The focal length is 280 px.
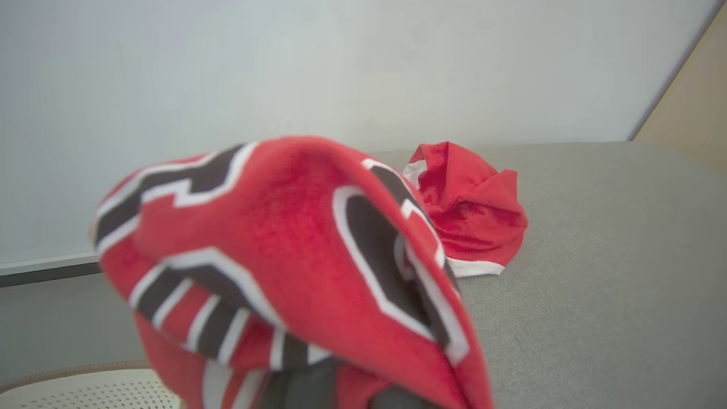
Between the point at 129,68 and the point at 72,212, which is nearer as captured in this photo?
the point at 129,68

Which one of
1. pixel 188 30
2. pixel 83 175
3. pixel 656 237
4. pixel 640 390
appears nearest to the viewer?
pixel 640 390

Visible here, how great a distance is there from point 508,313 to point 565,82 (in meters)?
0.771

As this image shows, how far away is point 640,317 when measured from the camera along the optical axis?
0.852 ft

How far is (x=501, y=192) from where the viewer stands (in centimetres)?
29.0

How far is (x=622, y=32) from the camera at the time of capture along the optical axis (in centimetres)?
66.5

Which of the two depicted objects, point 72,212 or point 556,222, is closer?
point 556,222

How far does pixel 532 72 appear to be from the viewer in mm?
673

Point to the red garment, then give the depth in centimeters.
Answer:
[471, 209], 30.1 centimeters

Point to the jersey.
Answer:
(295,267)

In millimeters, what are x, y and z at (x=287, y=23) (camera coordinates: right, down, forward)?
(-137, -365, 488)

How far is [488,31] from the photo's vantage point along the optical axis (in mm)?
582

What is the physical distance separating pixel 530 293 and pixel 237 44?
596 millimetres

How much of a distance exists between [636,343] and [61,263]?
3.389 ft

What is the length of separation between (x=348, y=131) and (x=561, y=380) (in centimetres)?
59.6

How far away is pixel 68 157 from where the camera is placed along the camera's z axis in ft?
1.708

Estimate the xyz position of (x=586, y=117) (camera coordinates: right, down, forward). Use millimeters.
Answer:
(687, -336, 830)

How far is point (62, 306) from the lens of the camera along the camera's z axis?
551 mm

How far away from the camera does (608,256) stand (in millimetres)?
305
